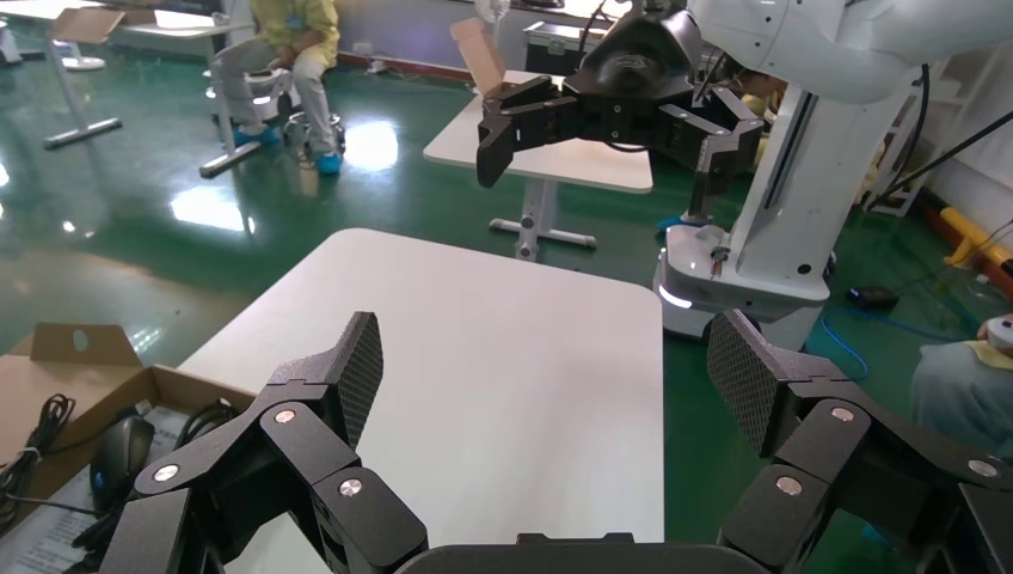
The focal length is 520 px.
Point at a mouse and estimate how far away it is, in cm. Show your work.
Position in the image: (121, 455)
Edge pixels: (98, 511), (138, 415)
Size in the image = sqrt((138 - 98)^2 + (511 - 415)^2) = 104 px
Real size: about 8.8 cm
Depth = focal length * real size / size in the image = 520 * 8.8 / 104 = 44.0 cm
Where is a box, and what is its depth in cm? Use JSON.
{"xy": [75, 359], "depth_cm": 58.0}
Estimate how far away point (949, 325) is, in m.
2.490
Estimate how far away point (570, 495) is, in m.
0.536
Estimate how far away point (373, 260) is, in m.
0.895
